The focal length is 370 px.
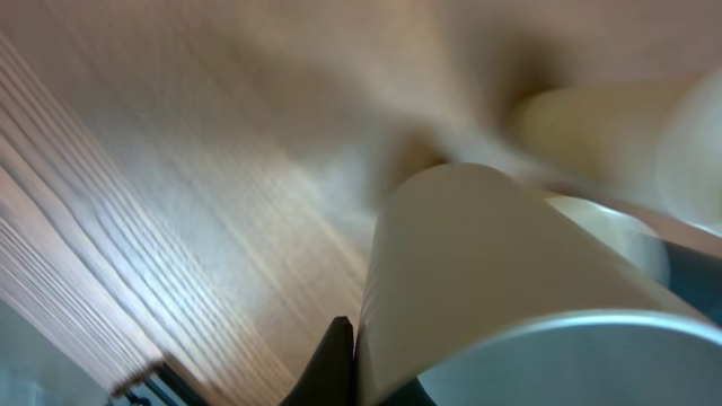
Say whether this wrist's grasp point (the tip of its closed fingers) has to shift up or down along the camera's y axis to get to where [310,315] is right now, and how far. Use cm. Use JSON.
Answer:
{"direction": "down", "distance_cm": 7.0}

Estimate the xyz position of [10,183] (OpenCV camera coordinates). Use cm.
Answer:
(-25.9, -1.6, 26.7)

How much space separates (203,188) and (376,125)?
148 millimetres

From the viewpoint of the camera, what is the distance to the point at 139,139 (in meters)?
0.273

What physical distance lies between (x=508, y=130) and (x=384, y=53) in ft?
0.422

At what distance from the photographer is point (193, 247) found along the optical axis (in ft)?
1.001

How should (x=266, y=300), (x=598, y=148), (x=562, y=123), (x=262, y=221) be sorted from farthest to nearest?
(x=266, y=300), (x=262, y=221), (x=562, y=123), (x=598, y=148)

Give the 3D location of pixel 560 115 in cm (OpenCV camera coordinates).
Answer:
(14.4, -6.5, 26.5)

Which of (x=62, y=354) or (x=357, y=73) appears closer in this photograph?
(x=357, y=73)

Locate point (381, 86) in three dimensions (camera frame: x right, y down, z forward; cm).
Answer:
(1.5, -9.4, 29.2)

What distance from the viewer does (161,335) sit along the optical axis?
324 millimetres

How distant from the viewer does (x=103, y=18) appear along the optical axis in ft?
0.810

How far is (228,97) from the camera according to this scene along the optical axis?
275mm

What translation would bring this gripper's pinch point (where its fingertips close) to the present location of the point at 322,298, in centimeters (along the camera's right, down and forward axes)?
(-3.7, 5.3, 24.5)

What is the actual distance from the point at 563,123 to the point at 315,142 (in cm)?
18.5

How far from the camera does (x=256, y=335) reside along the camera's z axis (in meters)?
0.340

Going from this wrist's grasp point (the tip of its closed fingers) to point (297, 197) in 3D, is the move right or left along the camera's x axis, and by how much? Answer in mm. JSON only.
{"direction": "left", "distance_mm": 54}

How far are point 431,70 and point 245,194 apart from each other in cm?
18.2

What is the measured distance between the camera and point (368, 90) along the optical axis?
292mm

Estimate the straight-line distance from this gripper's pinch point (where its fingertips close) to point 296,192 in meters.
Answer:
0.222

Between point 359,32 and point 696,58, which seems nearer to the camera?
point 359,32

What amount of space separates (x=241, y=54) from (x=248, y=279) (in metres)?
0.184

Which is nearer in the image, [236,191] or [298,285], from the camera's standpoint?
[236,191]

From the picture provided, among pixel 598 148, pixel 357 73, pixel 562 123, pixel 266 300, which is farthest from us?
pixel 266 300

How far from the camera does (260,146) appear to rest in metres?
0.290

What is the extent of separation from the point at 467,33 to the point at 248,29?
0.169 m

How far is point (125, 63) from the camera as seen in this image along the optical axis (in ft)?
0.843
